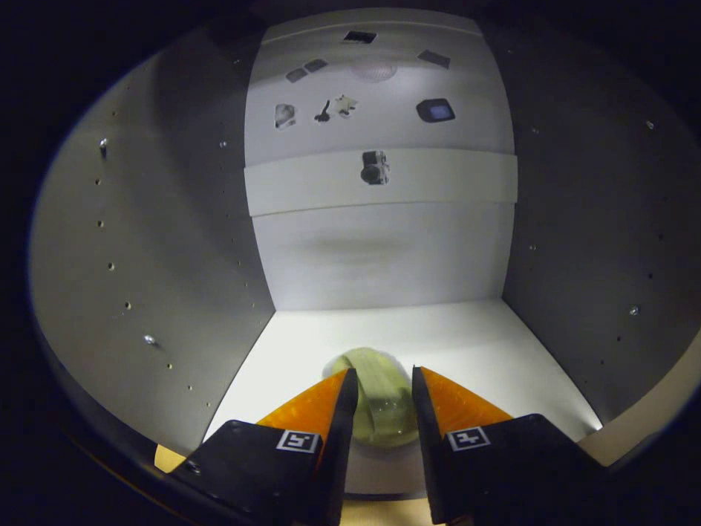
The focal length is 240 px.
I'd like the distance from the camera to the white cabinet seen at (379, 248). Measure in inches.
12 inches
What is the true 3D distance from the pale yellow-green roll seen at (379, 411) to the open cabinet seen at (469, 336), in inches?
7 inches
What's the depth to the spot at pixel (314, 201), in inches?
11 inches
How far is the pale yellow-green roll seen at (379, 411) from me, looking through this camera, in inches?
5 inches
